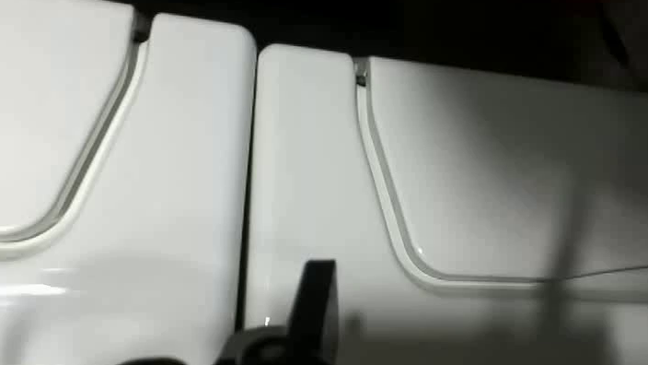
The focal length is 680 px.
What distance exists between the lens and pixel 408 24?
1189 mm

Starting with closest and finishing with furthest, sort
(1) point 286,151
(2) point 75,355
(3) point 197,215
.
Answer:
(2) point 75,355
(3) point 197,215
(1) point 286,151

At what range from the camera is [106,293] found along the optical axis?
1.095ft

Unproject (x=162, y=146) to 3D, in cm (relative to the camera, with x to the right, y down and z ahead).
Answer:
(-8.4, -1.9, 36.6)

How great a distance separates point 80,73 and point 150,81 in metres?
0.034

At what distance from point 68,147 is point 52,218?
0.038 metres

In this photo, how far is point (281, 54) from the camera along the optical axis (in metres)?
0.408

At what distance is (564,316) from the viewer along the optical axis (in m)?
0.381

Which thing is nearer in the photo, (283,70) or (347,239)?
(347,239)

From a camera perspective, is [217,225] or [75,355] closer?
[75,355]

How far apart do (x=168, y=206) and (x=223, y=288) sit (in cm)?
5.1

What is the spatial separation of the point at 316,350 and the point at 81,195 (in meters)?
0.253

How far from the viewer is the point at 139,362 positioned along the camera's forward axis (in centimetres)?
11.3

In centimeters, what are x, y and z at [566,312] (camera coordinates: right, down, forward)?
(14.2, 7.7, 38.2)

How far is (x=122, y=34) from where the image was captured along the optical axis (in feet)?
1.254

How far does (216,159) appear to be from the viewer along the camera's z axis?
37.0 centimetres

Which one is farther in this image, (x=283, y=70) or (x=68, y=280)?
(x=283, y=70)

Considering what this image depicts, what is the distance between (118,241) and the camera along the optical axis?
0.343m

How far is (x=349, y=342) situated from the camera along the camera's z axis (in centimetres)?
35.4

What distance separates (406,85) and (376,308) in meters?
0.141

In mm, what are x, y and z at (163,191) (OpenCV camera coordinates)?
(-82, 5, 357)

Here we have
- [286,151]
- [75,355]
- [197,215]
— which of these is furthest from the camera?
[286,151]

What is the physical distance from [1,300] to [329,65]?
215mm
